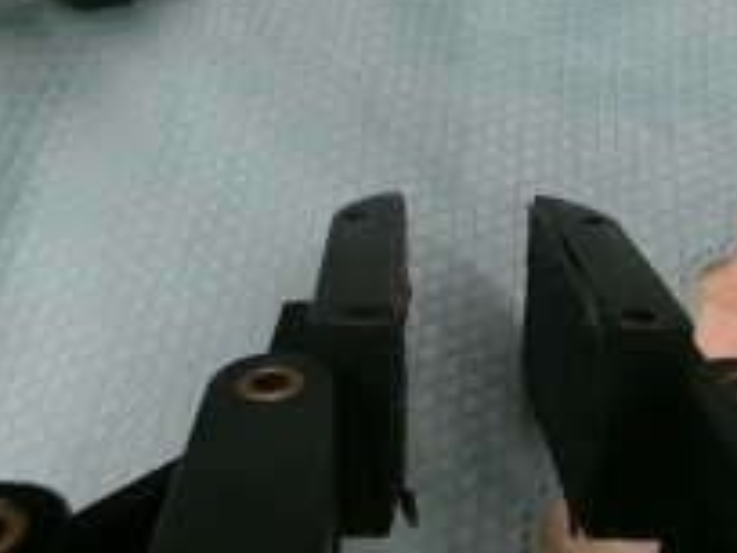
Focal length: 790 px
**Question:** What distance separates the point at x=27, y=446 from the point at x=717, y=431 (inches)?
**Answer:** 3.0in

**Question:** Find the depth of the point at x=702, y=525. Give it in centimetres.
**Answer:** 6.6cm

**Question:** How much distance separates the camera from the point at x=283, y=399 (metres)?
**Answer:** 0.068m

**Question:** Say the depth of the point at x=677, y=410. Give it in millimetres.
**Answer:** 69mm

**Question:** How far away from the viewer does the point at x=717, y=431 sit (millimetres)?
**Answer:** 61mm

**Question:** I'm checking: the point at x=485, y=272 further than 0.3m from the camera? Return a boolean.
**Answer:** false

